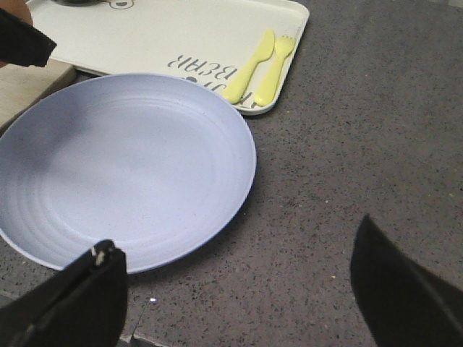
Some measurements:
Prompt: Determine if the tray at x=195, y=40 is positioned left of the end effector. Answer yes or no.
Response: Yes.

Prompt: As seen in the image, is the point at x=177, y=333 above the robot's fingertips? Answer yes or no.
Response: No.

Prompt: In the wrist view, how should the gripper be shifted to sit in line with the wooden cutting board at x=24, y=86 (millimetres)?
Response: 224mm to the left, then 15mm up.

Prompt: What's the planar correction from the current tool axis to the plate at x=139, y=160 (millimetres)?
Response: 92mm to the left, then 46mm down.

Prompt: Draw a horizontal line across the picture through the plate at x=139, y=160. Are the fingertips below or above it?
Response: Below.

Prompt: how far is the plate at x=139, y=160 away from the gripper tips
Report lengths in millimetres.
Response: 247mm.

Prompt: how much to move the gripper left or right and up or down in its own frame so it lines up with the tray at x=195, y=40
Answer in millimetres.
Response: 51mm to the left, then 60mm up.

